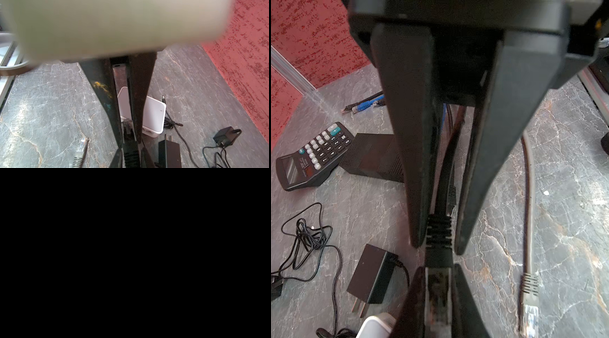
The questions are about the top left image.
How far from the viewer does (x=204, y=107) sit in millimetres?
378

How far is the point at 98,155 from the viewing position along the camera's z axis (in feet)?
0.619

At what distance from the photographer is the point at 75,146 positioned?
0.595 feet

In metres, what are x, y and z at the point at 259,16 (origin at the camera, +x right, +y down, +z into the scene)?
(0.494, -0.249, 0.495)

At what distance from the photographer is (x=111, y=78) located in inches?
3.36

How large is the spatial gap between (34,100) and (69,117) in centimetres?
6.3

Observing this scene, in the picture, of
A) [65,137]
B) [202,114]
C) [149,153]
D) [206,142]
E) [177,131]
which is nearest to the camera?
[65,137]

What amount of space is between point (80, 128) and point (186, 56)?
49.4cm

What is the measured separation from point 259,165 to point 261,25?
47.4cm

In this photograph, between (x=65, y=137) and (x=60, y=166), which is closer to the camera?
(x=60, y=166)

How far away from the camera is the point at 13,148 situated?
151mm

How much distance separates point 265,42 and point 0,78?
78.3cm

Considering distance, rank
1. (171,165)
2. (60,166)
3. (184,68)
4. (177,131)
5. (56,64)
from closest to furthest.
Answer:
(60,166), (171,165), (56,64), (177,131), (184,68)

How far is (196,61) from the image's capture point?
53.8cm

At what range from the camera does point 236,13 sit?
1.865ft

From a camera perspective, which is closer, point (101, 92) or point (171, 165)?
point (101, 92)

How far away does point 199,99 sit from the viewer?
0.390 meters

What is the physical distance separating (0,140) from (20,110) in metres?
0.042

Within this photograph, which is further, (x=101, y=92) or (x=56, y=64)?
(x=56, y=64)

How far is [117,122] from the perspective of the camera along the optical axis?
0.093 meters

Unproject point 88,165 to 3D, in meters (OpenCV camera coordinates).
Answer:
(-0.070, 0.119, 0.175)

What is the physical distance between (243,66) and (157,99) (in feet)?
1.518

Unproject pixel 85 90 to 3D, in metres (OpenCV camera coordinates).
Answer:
(-0.103, 0.013, 0.242)
